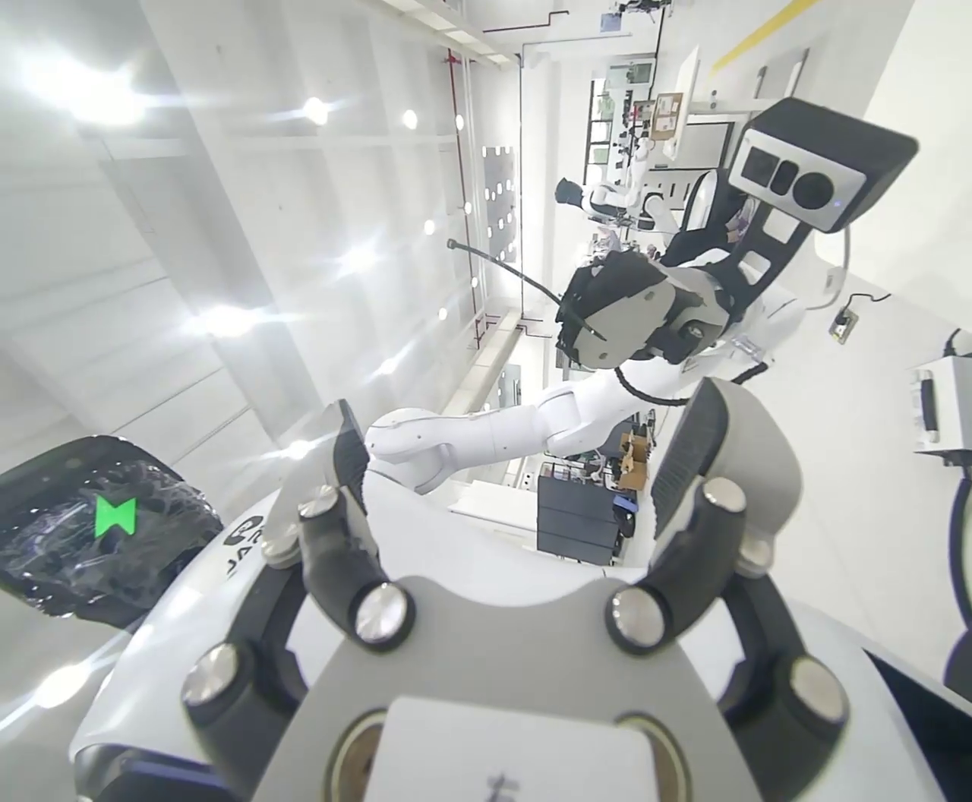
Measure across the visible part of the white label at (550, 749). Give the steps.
Real span ≈ 3.5 cm
Edge pixels: (378, 749), (650, 749)
Span in the image = 650 - 378 = 272 px
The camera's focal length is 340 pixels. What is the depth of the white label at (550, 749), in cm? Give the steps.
Distance from the camera = focal length * real span / span in the image = 340 * 3.5 / 272 = 4.4 cm
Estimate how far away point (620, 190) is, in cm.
262.1
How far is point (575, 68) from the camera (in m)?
5.48
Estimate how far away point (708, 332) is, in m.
0.21
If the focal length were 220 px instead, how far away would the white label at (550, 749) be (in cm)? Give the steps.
Distance from the camera = focal length * real span / span in the image = 220 * 3.5 / 272 = 2.8 cm
